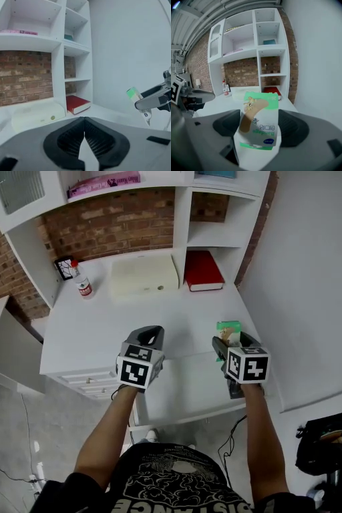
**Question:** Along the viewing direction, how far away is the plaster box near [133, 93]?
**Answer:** I'd say 18.3 centimetres.

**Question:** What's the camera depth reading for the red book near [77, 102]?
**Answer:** It's roughly 57.4 centimetres from the lens.

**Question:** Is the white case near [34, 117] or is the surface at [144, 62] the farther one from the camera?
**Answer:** The surface at [144, 62], I'd say.

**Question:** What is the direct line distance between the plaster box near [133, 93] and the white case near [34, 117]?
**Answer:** Around 47.2 centimetres.

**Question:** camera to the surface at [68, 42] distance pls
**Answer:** 43.9 centimetres, roughly.

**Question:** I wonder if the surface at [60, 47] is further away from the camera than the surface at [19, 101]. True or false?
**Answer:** False

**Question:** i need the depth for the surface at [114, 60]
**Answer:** 76.9 centimetres or so.

